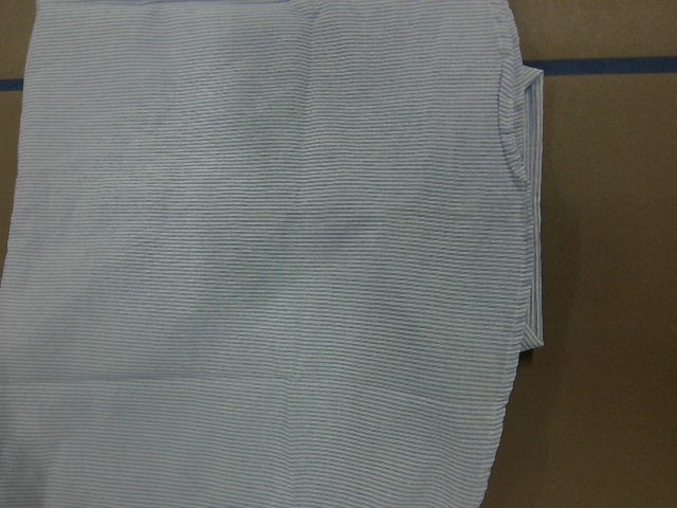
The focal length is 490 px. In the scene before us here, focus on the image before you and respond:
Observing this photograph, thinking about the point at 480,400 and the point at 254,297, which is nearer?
the point at 480,400

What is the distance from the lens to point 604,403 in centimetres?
27.6

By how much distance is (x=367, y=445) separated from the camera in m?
0.294

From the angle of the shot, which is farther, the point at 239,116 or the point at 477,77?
the point at 239,116

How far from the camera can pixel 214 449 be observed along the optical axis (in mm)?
314

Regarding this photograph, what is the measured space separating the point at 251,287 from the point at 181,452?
11.6cm

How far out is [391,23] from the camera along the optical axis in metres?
0.320

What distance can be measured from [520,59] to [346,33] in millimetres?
113

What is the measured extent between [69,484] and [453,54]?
1.261 feet

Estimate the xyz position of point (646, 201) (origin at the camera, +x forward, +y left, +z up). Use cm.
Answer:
(27.9, -17.6, 2.9)

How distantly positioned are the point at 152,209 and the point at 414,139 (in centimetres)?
18.6

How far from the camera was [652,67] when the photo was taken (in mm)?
284

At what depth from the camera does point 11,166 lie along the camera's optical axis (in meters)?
0.376

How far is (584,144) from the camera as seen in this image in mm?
289

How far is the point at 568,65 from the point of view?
0.294m

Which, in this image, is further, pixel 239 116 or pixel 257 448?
pixel 239 116

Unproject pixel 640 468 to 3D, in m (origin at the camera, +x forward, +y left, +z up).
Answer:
(0.269, -0.166, -0.119)

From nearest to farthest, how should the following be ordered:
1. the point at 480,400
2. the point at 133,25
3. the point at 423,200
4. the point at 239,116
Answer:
the point at 480,400
the point at 423,200
the point at 239,116
the point at 133,25

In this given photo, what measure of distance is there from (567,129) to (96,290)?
0.320 m

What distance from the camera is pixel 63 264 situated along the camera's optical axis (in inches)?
13.79

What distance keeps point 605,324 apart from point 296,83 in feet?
0.798

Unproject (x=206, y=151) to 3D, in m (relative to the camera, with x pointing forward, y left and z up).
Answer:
(0.340, 0.092, 0.070)

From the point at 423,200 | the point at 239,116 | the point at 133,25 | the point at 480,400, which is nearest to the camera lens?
the point at 480,400
